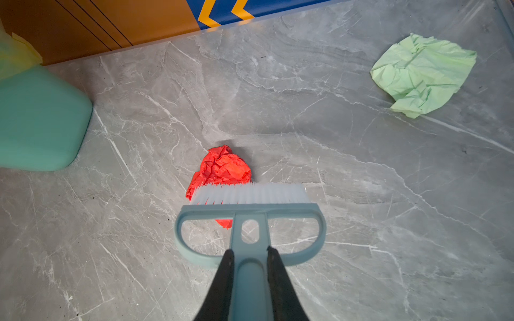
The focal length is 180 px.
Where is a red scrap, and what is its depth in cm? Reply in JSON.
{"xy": [225, 166], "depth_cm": 29.7}
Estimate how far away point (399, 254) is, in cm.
22.6
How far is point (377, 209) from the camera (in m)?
0.24
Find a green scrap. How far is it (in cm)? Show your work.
Pixel: (422, 75)
Endpoints: (395, 43), (451, 97)
Span in the image = √((451 − 395)² + (97 − 43)²) = 78 px
Real span ≈ 11.0 cm
Depth = focal length × real span / span in the image = 180 × 11.0 / 78 = 25.4 cm
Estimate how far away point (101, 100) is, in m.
0.43
